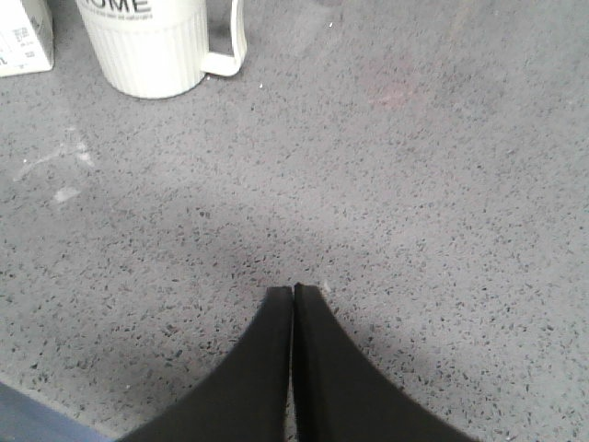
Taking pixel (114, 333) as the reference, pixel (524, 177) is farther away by 7.8 cm.
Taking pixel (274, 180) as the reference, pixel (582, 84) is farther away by 7.6 cm.
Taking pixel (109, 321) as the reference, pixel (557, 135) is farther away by 9.9 cm.
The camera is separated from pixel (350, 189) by 28.7 cm.
